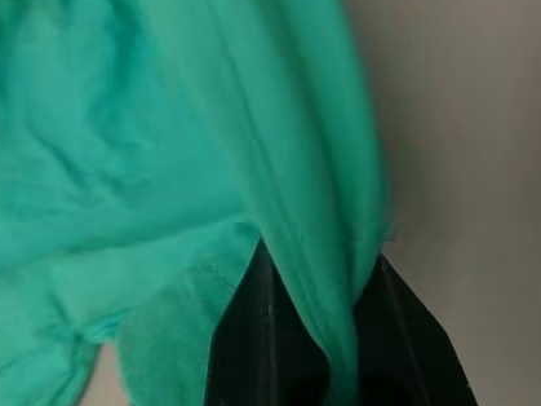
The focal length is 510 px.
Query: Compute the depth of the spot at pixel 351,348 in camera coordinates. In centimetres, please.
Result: Looks like 6.3 centimetres.
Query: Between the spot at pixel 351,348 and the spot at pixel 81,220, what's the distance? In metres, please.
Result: It's about 0.203 metres.
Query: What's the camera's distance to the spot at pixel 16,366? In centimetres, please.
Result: The camera is 25.3 centimetres from the spot at pixel 16,366.
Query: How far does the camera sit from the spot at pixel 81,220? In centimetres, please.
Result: I'd estimate 23.9 centimetres.
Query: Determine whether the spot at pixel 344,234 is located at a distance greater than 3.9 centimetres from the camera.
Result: Yes
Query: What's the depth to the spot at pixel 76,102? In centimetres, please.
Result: The depth is 23.8 centimetres.
